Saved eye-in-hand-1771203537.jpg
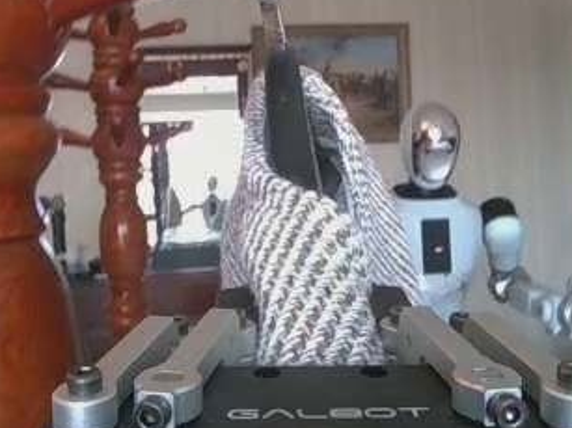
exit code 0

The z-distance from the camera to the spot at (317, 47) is 12.0 feet.
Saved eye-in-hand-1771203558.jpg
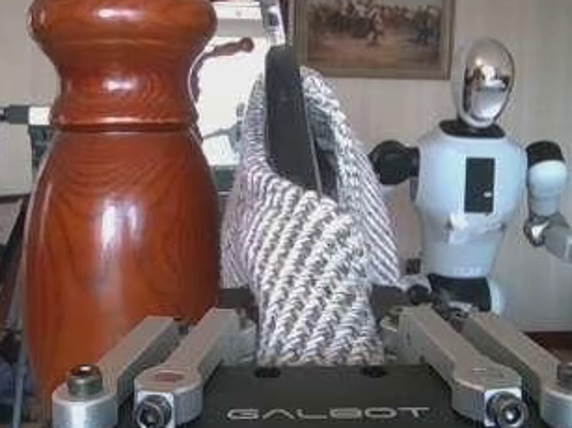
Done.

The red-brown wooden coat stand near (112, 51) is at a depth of 0.9 feet.
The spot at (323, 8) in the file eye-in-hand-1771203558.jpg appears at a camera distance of 11.6 feet.
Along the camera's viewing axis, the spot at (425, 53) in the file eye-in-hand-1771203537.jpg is 12.4 feet out.
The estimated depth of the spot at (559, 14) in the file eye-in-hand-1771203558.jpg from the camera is 12.2 feet.
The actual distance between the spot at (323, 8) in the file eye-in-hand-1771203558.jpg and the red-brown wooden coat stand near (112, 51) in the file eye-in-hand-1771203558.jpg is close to 11.2 feet.
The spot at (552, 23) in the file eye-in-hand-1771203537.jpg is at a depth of 12.7 feet.
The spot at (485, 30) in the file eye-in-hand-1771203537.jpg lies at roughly 12.6 feet from the camera.
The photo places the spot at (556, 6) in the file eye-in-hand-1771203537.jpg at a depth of 12.7 feet.
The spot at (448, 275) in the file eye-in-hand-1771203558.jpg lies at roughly 6.5 feet from the camera.
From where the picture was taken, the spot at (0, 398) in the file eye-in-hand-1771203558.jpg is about 10.0 feet away.
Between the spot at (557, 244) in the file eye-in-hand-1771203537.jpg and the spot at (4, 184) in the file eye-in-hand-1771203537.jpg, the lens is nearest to the spot at (4, 184) in the file eye-in-hand-1771203537.jpg.
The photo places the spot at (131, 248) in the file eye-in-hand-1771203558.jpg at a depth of 0.9 feet.
